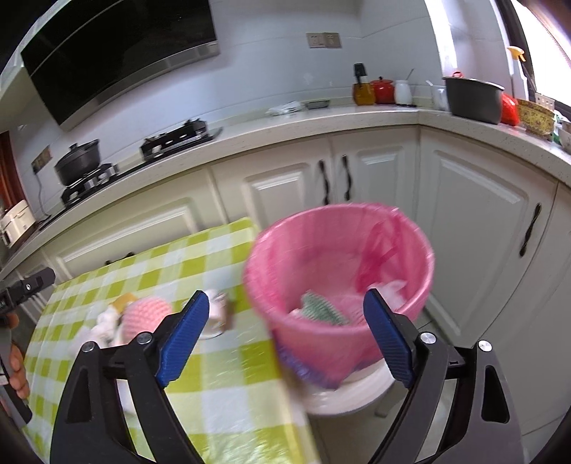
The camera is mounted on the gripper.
[request] So which is further, point column 393, row 291 or point column 326, row 176?
[reply] Point column 326, row 176.
[request] Distance of point column 200, row 70 from the lens in cm?
[reply] About 73.3cm.
[request] What's the range from the camera to point column 327, row 347 in cm?
[reply] The depth is 18.7cm.
